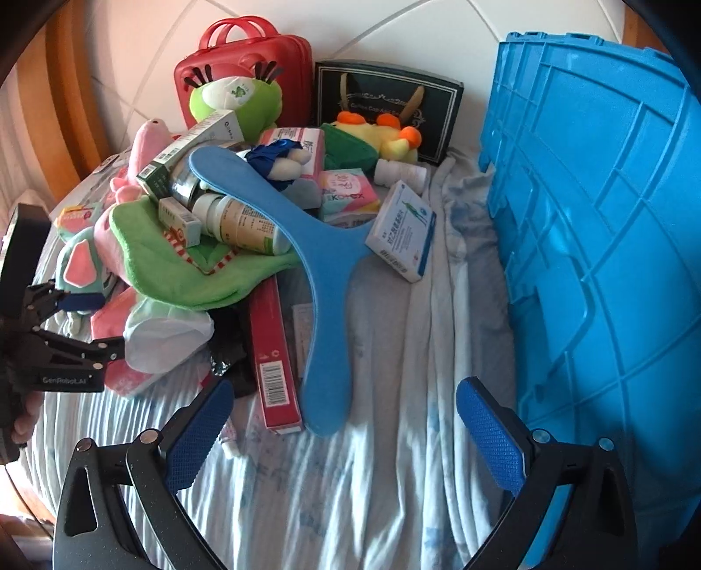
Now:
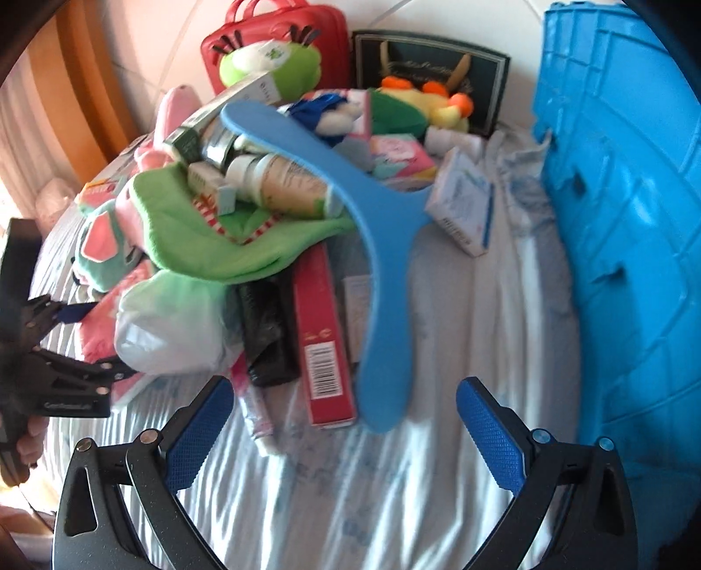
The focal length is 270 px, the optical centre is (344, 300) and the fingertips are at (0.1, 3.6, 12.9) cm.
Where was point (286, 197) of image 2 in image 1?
[241, 235]
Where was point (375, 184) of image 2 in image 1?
[318, 224]
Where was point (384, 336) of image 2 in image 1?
[323, 356]
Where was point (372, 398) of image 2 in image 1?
[316, 407]
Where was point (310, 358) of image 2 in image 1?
[263, 374]
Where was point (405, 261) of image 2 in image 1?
[343, 291]
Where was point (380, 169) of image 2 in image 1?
[327, 205]
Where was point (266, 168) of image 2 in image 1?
[225, 208]
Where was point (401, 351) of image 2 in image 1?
[340, 368]
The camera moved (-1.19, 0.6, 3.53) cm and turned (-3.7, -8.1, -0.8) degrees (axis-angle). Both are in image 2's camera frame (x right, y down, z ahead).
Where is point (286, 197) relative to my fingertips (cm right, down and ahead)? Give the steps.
In image 1: (241, 235)
Lens distortion: too large to triangulate
Estimated depth ≈ 18.9 cm
Right of the camera ≈ -4.4 cm
Down from the camera ≈ -7.7 cm
Offset = (right, down, depth) - fingertips = (-4.4, -7.7, 18.9) - (0.1, 3.6, 12.9) = (-4.5, -11.3, 6.0) cm
If I closed now, would that point be between the fingertips? no
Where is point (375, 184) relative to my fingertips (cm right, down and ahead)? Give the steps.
In image 1: (318, 224)
Lens distortion: too large to triangulate
Estimated depth ≈ 18.7 cm
Right of the camera ≈ 2.3 cm
Down from the camera ≈ -8.6 cm
Offset = (right, down, depth) - fingertips = (2.3, -8.6, 18.7) - (0.1, 3.6, 12.9) = (2.2, -12.2, 5.8) cm
If I closed now, would that point be between the fingertips? no
